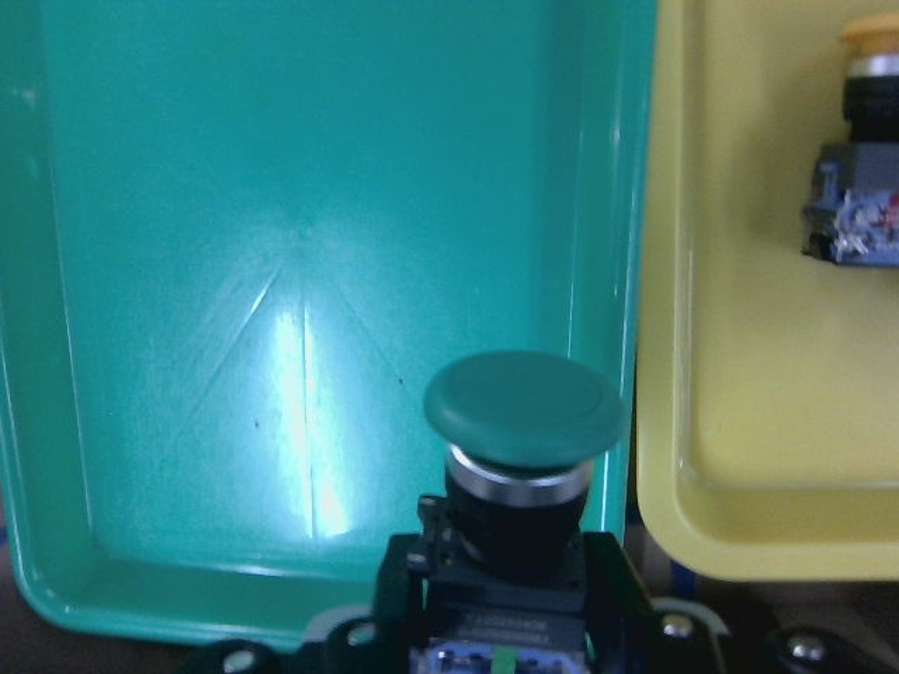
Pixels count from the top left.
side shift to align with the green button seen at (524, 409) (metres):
0.003 right
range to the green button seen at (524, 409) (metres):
0.133
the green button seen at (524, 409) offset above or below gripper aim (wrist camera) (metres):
0.046 up
